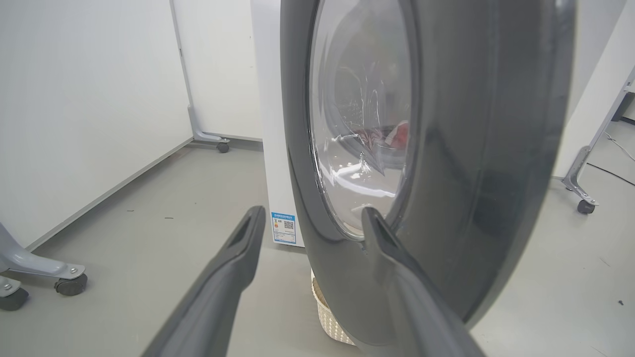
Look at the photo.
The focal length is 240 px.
### Which one's nearer, the spot at 125,199 or the blue sticker at 284,226?
The blue sticker at 284,226, I think.

### Tell me whether the spot at 196,207 is closer to the camera than the spot at 150,297.
no

### Which has the larger distance to the camera, the spot at 56,90 or the spot at 171,67?
I think the spot at 171,67.

### Depth to the spot at 238,49, please. Roughly is fine.
884 millimeters or so.

